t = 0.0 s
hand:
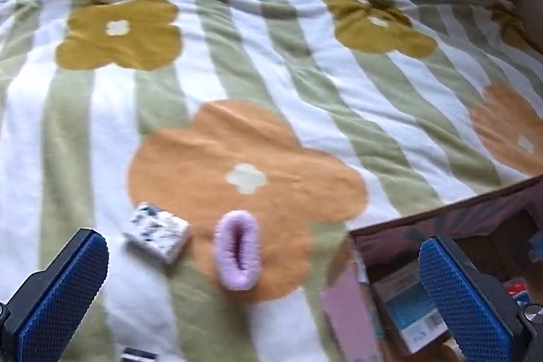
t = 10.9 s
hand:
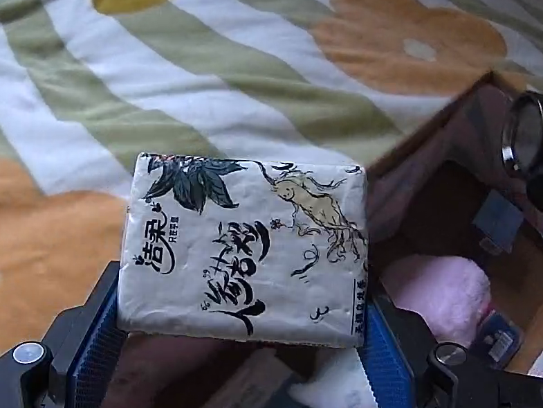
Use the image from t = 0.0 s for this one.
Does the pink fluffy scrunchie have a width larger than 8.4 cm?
no
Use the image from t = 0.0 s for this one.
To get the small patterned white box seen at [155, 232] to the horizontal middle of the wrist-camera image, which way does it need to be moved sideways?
right
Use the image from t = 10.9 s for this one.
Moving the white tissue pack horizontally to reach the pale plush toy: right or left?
right
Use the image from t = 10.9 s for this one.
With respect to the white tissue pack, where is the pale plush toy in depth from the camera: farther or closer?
farther
